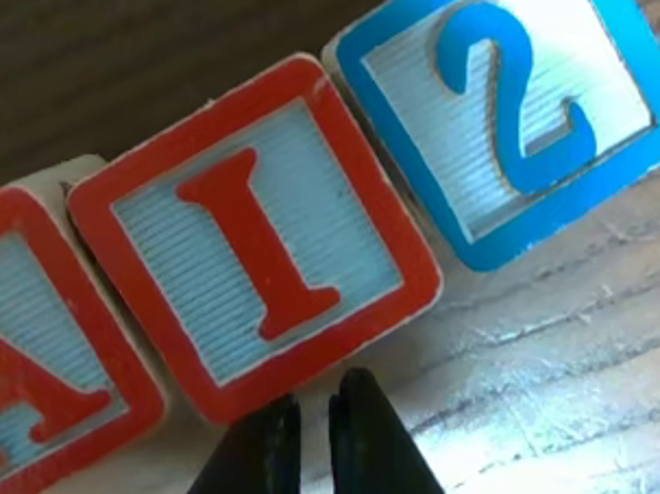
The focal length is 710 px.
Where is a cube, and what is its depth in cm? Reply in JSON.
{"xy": [506, 70], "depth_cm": 7.2}
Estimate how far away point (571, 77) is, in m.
0.073
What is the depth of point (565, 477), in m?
0.110
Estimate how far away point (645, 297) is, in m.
0.107
